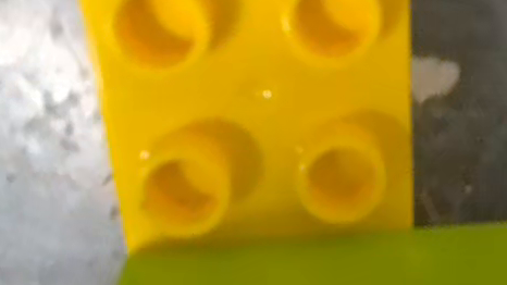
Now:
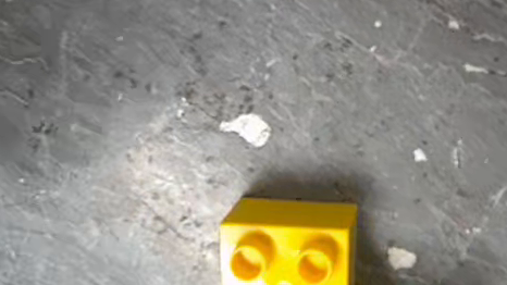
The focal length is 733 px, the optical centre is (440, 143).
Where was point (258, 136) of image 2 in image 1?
out of view
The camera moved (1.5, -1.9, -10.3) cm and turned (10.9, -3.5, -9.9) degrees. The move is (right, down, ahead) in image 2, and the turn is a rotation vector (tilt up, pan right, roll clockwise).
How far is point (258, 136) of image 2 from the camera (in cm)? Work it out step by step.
In image 1: out of view, so can't triangulate
Depth ≈ 19.2 cm
